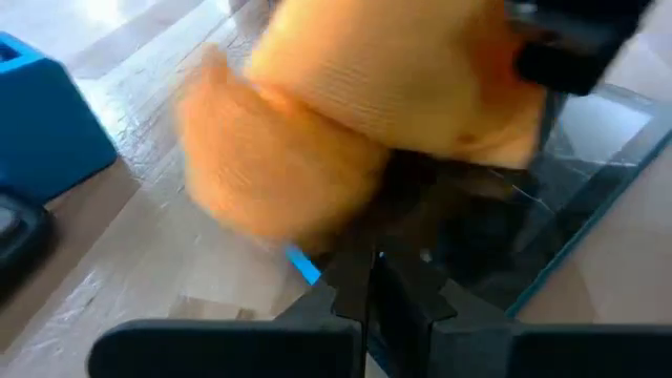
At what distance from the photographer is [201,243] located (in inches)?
5.29

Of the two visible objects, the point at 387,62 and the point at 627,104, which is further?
the point at 627,104

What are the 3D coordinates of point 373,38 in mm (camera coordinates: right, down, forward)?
(9, -39, 86)

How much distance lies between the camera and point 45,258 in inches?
5.26

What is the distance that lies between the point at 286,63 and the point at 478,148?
0.065 meters

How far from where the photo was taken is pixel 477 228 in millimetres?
124

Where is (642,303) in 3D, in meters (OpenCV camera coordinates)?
(0.095, 0.035, 0.105)

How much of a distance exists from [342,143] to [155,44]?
0.742ft

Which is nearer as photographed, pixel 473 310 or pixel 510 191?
pixel 473 310

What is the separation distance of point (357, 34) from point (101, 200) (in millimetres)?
139

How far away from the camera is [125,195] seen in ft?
0.506

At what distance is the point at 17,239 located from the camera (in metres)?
0.124

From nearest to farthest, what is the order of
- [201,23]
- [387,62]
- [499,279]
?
[387,62]
[499,279]
[201,23]

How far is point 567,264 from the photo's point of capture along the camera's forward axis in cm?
11.4

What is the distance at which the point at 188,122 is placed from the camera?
98mm

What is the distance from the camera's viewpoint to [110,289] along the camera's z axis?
0.405ft
